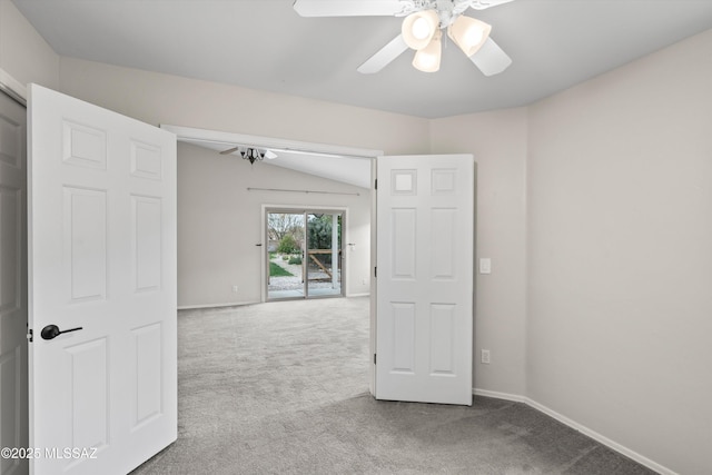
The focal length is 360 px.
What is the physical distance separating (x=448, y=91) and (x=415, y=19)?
5.01ft

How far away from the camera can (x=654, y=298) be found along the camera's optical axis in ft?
6.83

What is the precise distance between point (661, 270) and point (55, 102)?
327 cm

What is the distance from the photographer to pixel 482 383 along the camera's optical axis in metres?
3.09

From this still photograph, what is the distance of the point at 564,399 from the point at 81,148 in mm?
3426

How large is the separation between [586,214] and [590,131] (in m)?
0.56

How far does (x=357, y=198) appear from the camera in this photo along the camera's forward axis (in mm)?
8258

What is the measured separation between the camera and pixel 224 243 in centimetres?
701

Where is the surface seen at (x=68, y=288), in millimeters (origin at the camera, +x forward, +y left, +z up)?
(1722, 1382, -246)

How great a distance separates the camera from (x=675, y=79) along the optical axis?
1968 mm

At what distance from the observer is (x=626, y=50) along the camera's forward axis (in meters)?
2.03

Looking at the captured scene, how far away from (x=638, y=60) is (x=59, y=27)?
3.24 metres

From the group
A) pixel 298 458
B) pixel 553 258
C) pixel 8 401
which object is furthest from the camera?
pixel 553 258

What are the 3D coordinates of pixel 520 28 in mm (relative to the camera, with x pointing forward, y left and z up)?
(1809, -829, 1056)

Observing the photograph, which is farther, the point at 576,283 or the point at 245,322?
the point at 245,322

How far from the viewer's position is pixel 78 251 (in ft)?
5.79

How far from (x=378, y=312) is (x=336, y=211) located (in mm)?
5253

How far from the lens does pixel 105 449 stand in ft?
6.18

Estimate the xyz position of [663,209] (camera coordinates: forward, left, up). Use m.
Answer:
(2.03, -1.74, 0.16)

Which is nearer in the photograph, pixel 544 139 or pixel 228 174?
pixel 544 139

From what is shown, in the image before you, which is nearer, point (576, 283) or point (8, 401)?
point (8, 401)

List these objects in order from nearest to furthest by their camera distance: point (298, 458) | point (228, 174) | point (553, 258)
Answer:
point (298, 458), point (553, 258), point (228, 174)

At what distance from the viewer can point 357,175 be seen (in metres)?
7.00
